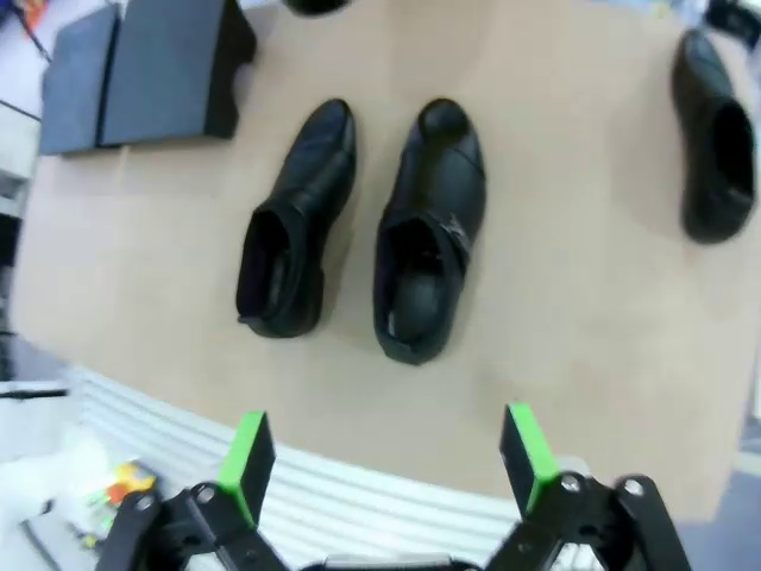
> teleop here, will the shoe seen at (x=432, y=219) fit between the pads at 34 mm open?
no
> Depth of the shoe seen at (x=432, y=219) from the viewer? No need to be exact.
roughly 342 mm
